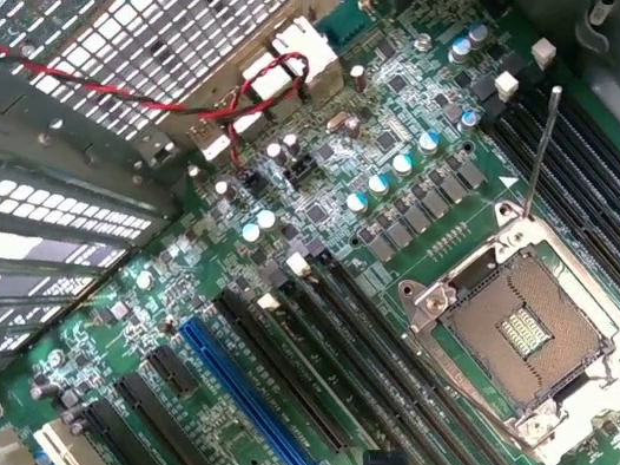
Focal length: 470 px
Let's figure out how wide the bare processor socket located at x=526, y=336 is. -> 79 millimetres
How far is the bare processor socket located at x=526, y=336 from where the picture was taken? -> 208 millimetres
